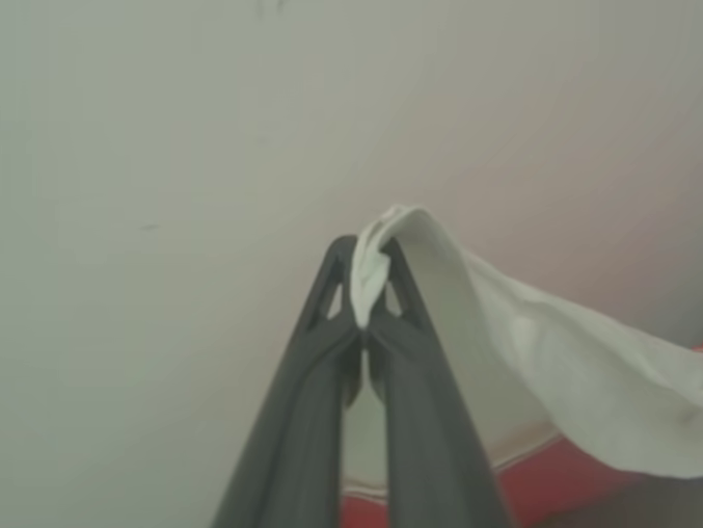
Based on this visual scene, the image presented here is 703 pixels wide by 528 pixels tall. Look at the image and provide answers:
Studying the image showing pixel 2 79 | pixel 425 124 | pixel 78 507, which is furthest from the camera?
pixel 78 507

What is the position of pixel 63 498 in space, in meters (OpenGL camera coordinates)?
(-0.200, -0.163, -0.382)

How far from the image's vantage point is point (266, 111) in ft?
0.96

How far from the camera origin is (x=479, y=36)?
0.979 ft

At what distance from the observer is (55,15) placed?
251 mm

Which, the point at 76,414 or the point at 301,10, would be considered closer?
the point at 301,10

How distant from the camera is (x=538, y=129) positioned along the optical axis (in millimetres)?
333

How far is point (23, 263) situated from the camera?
30.3cm

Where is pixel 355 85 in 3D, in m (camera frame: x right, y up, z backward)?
(0.003, 0.107, -0.296)

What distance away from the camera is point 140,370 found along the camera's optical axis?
0.35 m

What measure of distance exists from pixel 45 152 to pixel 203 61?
0.10 m

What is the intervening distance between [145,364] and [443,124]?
24.9 cm

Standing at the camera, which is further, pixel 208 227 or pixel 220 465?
pixel 220 465

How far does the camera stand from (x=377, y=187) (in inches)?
12.89

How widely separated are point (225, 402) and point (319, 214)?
152 millimetres

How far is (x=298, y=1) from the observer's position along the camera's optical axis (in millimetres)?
270

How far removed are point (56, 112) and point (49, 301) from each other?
0.11 m

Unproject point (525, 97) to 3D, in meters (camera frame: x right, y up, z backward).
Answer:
(0.116, 0.111, -0.322)

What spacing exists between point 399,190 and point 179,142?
0.14 m

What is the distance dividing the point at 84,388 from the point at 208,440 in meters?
0.09

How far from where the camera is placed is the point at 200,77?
27.7cm

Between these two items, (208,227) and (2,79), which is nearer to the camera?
(2,79)

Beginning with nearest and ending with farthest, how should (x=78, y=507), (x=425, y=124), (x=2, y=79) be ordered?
(x=2, y=79), (x=425, y=124), (x=78, y=507)
